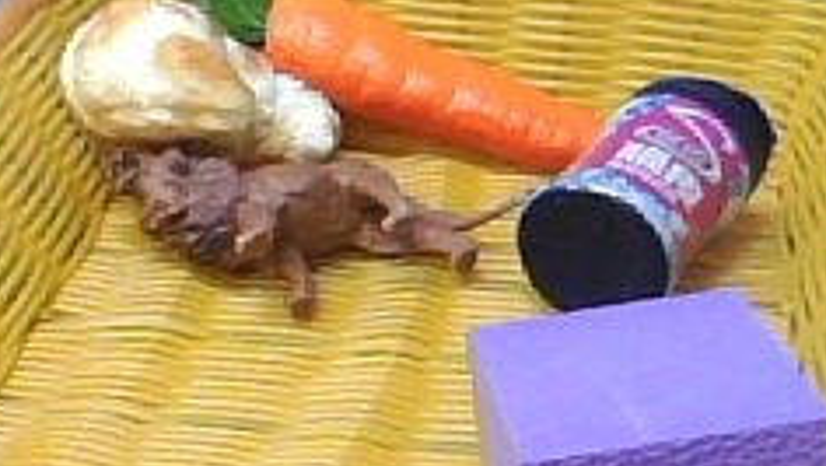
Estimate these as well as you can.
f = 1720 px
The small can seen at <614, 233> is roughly 4.2 cm across.
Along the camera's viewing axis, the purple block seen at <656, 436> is 32.9 cm out.
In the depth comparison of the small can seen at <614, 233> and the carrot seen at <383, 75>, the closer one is the small can.
